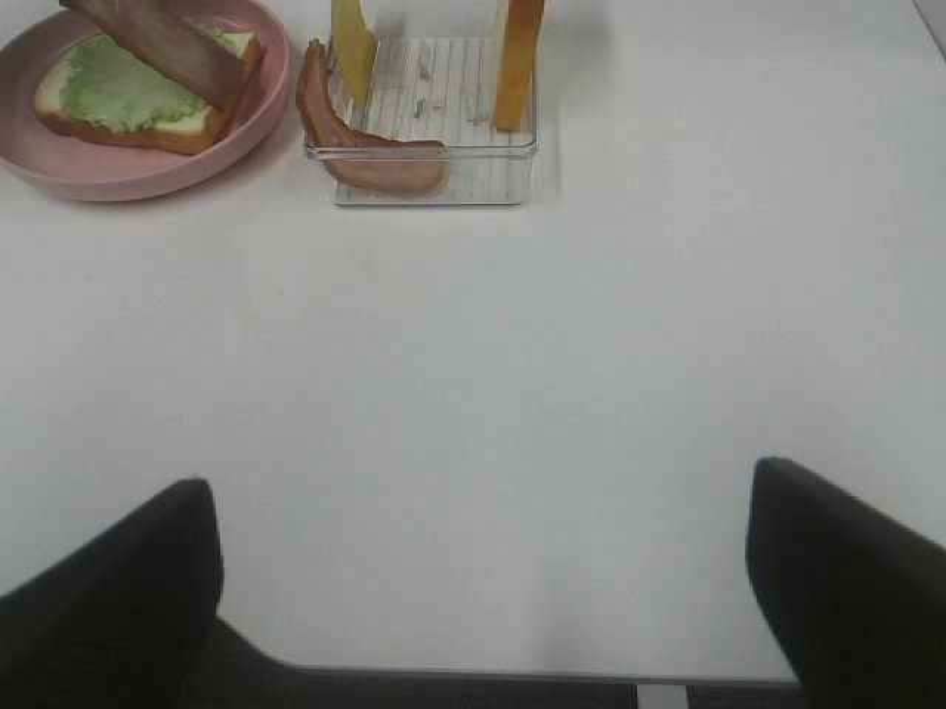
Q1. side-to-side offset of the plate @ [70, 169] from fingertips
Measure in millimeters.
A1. Left: 242 millimeters

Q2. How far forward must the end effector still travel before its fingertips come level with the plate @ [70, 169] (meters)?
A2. Around 0.371 meters

